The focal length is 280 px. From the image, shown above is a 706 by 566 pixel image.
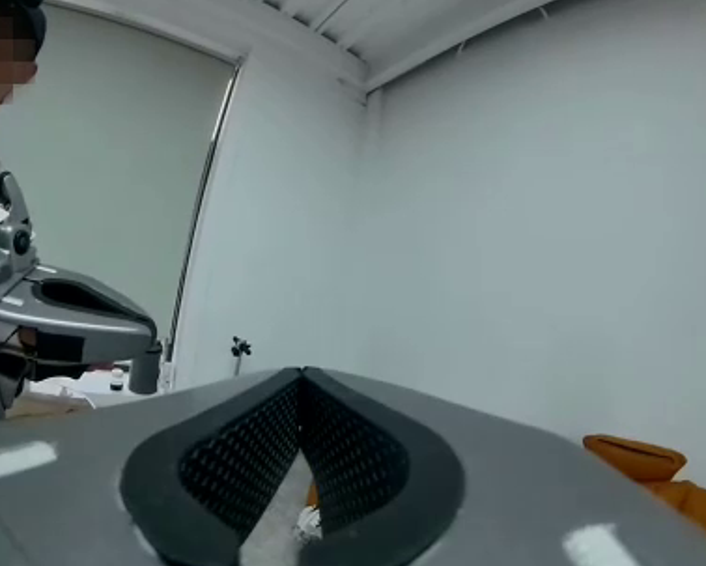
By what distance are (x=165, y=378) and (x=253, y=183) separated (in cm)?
136.5

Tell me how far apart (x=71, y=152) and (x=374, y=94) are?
2.36m

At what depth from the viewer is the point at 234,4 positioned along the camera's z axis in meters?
1.28

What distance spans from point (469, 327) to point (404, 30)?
2.04 meters

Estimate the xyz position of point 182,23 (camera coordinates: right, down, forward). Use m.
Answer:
(-1.141, -1.795, 1.234)

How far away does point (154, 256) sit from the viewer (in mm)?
1514

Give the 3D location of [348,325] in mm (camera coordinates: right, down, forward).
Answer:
(-32, 324, 2142)

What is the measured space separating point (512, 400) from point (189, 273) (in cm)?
183.6

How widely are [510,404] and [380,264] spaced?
1.15m

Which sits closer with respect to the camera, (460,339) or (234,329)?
(460,339)

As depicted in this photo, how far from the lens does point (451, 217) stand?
1590mm

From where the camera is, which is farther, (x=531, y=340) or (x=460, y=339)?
(x=460, y=339)

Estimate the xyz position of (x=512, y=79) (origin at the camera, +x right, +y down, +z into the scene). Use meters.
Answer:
(0.963, -1.112, 1.291)

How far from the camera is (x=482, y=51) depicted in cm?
142.3

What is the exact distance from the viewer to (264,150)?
1.70 m

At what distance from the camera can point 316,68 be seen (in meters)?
1.85

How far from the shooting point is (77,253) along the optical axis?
1.22 metres

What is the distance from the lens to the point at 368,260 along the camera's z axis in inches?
80.96

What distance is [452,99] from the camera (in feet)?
5.28

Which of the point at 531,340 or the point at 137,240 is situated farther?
the point at 137,240

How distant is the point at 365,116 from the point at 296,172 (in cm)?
88.6
